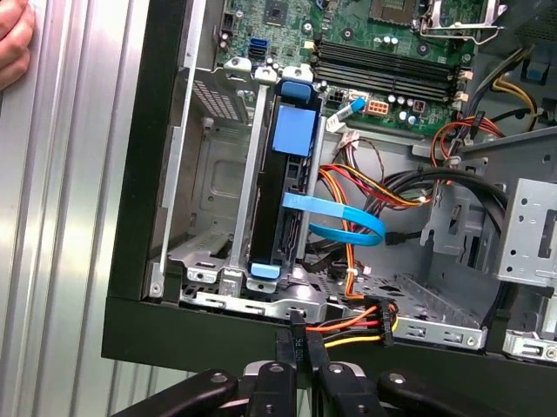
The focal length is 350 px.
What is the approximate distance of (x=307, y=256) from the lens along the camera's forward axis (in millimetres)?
302

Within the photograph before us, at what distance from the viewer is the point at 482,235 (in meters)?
0.344

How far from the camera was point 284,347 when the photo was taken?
0.133m

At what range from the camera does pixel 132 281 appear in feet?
0.604

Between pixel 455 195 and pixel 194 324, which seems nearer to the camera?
pixel 194 324

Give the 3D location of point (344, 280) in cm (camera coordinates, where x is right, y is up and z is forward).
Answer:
(5.8, -5.9, 30.4)

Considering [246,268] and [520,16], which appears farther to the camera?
[520,16]

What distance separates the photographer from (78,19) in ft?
1.123

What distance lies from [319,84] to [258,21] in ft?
0.278

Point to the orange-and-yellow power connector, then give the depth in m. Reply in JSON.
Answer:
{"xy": [376, 314], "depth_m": 0.176}

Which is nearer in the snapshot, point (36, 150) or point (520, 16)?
point (520, 16)

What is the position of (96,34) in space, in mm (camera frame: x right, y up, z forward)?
(-184, 181, 344)

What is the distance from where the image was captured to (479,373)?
19.1 cm

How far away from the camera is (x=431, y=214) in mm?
297

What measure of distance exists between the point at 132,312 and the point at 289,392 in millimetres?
122

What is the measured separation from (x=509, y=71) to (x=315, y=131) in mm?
267

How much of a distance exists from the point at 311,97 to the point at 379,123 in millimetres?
162

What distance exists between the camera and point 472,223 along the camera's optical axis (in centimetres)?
34.9
